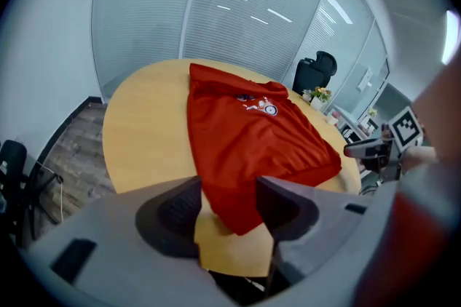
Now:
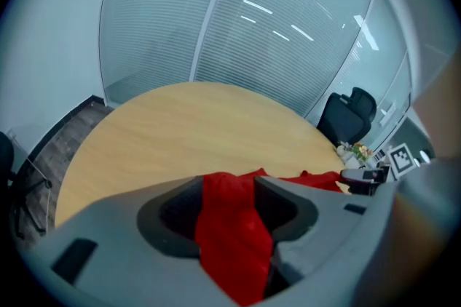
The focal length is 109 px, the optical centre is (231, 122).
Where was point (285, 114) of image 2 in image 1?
[258, 75]
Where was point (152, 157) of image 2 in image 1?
[174, 78]
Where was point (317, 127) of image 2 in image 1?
[295, 91]
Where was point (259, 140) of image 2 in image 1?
hidden
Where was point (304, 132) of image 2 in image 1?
hidden
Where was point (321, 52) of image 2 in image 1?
[287, 27]
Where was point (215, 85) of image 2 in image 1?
[203, 59]
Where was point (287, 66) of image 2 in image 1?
[259, 42]
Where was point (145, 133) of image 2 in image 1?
[167, 72]
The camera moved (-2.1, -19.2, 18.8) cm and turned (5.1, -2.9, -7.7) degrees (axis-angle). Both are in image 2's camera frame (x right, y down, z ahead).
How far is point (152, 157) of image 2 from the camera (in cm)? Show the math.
Same point in image 1: (174, 78)
Lens distortion: too large to triangulate
Estimated depth ≈ 15.0 cm
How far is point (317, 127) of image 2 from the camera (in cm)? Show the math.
Same point in image 1: (295, 91)
Lens distortion: too large to triangulate
Estimated depth ≈ 88.1 cm
